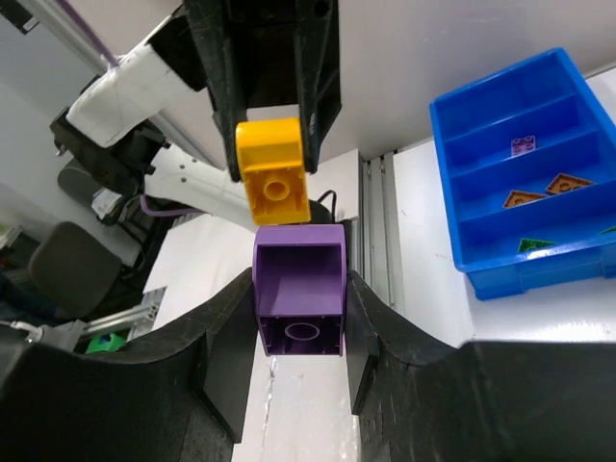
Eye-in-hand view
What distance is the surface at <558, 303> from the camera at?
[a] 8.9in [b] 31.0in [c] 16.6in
c
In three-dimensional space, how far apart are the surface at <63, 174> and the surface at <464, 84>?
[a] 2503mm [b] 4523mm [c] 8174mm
a
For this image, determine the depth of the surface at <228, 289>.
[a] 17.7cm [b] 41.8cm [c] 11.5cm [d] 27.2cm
c
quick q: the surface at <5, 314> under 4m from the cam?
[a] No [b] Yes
b
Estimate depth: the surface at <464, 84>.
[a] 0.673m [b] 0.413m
a
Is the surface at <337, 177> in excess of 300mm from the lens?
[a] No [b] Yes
b
